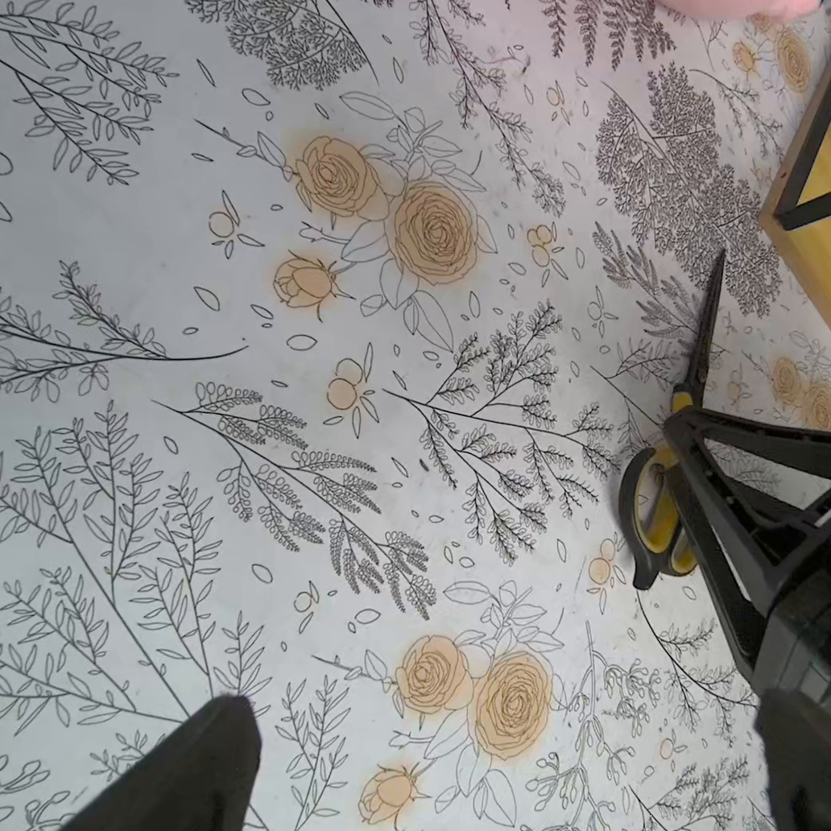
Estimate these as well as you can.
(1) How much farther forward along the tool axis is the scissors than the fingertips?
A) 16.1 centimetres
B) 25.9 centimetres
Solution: A)
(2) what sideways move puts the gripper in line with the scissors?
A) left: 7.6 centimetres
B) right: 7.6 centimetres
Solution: B)
